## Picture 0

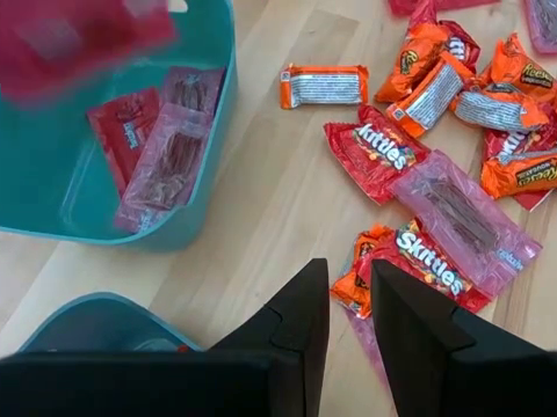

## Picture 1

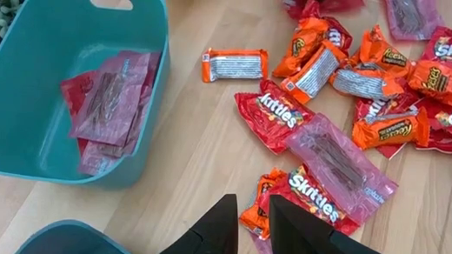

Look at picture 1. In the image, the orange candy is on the right.
